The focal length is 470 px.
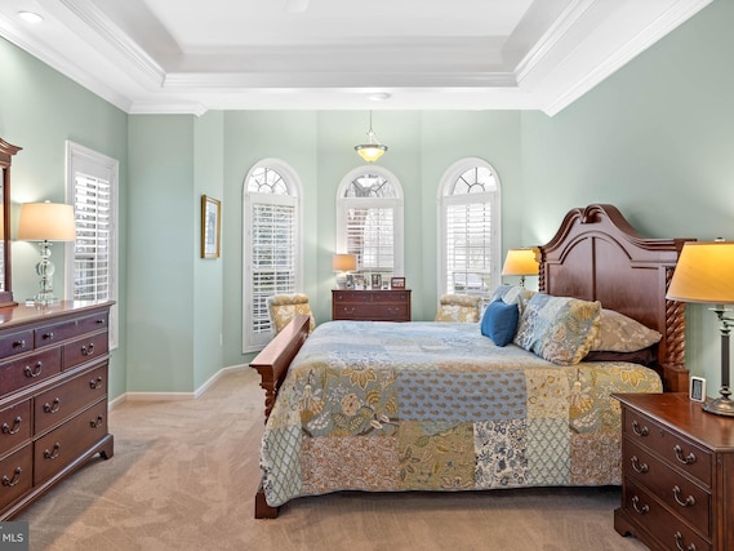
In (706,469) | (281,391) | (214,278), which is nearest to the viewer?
(706,469)

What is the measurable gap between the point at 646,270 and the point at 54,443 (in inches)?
144

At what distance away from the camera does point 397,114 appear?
663cm

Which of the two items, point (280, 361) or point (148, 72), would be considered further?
point (148, 72)

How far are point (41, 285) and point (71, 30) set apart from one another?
170 centimetres

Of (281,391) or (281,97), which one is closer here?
(281,391)

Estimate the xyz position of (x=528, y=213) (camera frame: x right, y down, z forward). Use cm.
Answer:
(179, -69, 533)

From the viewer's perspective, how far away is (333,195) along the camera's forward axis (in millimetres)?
6629

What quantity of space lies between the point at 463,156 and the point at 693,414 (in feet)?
15.5

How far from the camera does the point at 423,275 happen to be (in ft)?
21.9

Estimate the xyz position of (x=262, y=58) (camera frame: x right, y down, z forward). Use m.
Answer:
(-0.91, -1.88, 4.07)

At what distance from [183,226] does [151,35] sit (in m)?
1.67

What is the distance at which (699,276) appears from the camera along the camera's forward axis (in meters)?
2.10

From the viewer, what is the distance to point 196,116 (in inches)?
183

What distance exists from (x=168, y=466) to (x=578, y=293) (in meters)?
3.28

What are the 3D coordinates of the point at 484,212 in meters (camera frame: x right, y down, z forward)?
(1.52, -0.82, 6.21)

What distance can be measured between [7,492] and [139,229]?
277cm

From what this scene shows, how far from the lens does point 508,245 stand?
19.6 ft

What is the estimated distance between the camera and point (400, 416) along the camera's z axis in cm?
263

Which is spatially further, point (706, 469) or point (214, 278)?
point (214, 278)

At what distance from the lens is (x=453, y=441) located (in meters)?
2.64

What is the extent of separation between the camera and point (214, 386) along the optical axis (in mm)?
5179

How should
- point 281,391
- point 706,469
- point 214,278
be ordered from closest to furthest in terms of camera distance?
1. point 706,469
2. point 281,391
3. point 214,278
